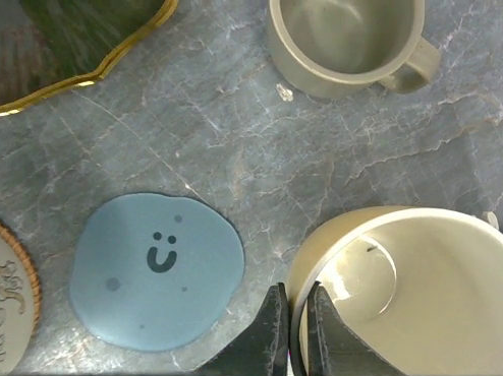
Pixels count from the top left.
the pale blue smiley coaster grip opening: 8.3 centimeters
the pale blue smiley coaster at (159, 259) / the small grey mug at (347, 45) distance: 14.9 centimeters
